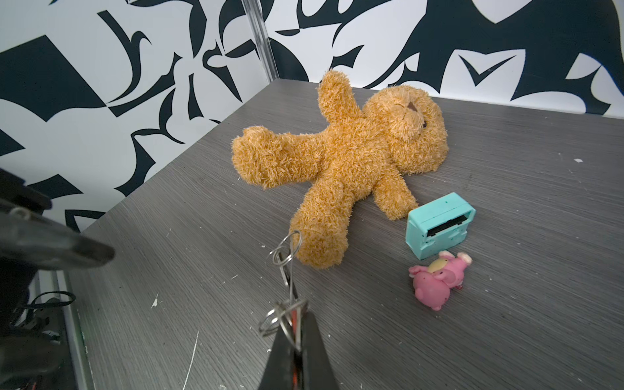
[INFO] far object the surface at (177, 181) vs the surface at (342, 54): surface at (342, 54)
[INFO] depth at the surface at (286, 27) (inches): 25.7
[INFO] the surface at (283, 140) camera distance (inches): 10.9
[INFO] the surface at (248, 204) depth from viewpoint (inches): 16.0
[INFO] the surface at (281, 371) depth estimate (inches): 2.5
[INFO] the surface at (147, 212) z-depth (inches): 18.0
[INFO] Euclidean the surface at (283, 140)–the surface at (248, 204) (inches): 6.8
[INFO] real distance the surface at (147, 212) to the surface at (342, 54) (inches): 23.6
